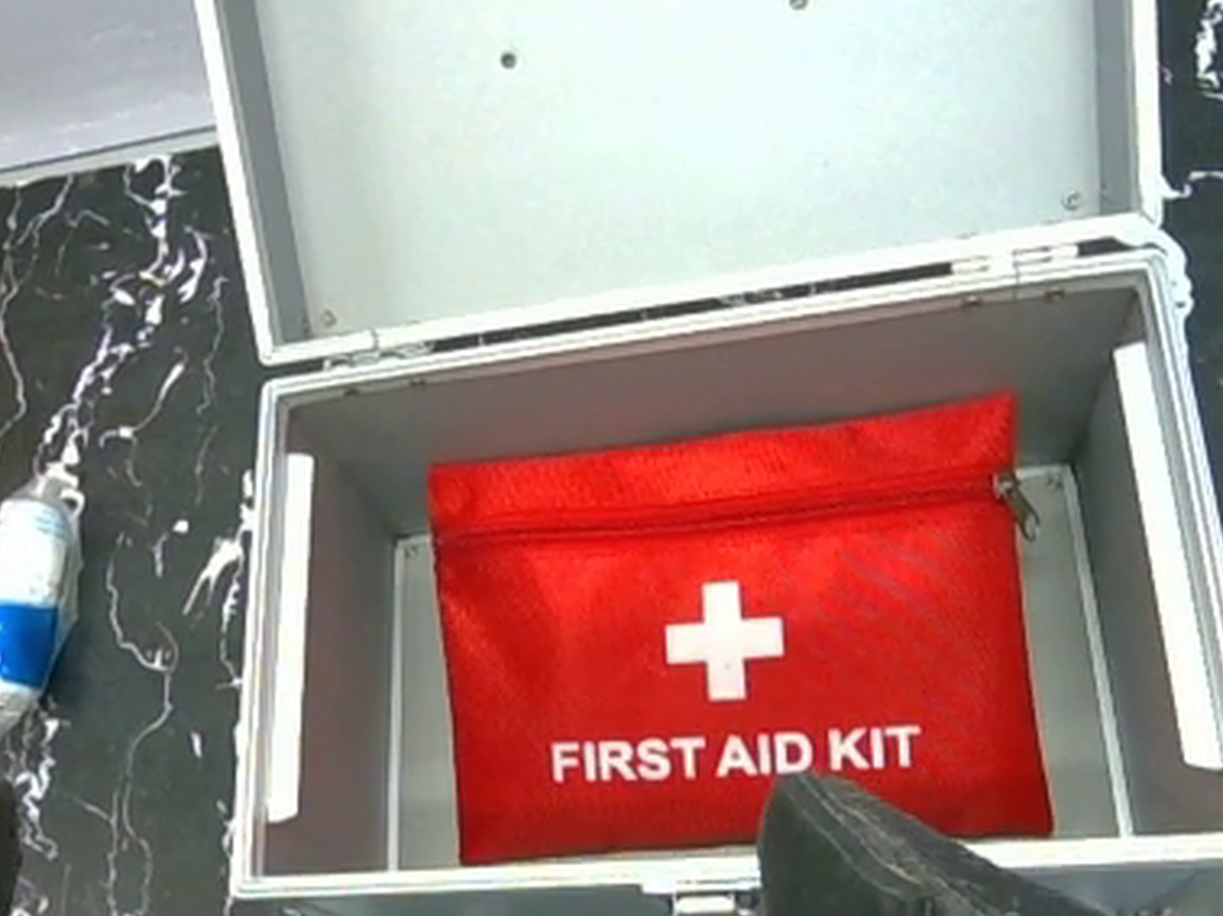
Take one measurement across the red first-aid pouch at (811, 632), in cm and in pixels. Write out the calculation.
Physical span ≈ 18.0 cm
Opposite edges: (447, 666), (1021, 614)
Apparent span = √((1021 - 447)² + (666 - 614)²) = 576 px
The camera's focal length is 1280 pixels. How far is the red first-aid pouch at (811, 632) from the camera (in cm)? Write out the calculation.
Distance = focal length × physical span / apparent span = 1280 × 18.0 / 576 = 40.0 cm
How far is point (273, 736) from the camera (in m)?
0.36
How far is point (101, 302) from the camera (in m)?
0.58
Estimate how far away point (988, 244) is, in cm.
33.8
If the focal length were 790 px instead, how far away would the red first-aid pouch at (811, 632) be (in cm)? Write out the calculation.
Distance = focal length × physical span / apparent span = 790 × 18.0 / 576 = 24.7 cm
